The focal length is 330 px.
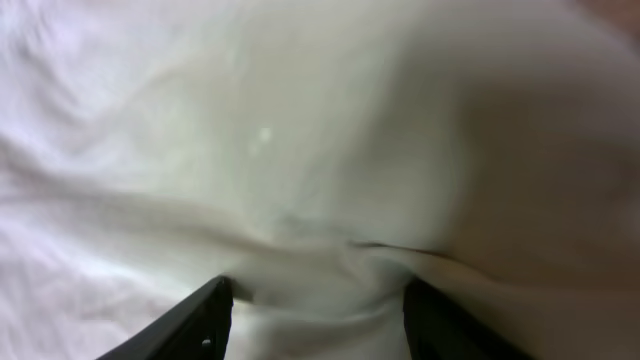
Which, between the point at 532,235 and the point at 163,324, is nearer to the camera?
the point at 163,324

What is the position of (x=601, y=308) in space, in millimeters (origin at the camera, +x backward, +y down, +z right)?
(-85, 34, 75)

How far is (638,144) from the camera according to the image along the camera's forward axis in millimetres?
80

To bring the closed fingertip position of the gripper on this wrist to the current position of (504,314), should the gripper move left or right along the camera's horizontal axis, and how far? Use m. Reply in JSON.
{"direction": "right", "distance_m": 0.054}

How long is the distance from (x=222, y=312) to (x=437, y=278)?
2.45 inches

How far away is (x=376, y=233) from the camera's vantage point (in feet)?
0.323

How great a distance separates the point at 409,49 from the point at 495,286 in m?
0.074

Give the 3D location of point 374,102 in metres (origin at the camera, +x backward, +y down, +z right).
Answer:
(-0.096, -0.022, 0.017)

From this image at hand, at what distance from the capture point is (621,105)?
8.0 cm

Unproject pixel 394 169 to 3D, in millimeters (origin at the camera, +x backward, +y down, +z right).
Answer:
(-98, -3, 23)

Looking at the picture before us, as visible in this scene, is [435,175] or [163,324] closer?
[163,324]

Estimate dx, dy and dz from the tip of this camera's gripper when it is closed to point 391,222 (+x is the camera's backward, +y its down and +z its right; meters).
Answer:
(-0.003, -0.022, 0.023)

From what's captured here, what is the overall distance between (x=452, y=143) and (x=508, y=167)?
16 mm

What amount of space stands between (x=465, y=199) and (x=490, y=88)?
3.2cm

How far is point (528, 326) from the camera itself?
0.298 ft

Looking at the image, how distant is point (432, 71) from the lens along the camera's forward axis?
0.095 meters

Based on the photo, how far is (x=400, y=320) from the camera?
0.327 feet

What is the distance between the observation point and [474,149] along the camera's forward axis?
9.2 centimetres

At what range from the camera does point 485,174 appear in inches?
3.62

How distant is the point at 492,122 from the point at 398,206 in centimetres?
3.5

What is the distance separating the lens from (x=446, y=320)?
6.8cm

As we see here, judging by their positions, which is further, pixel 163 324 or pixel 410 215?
pixel 410 215

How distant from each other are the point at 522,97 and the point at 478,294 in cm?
5.7

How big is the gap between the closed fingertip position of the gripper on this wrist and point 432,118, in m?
0.063
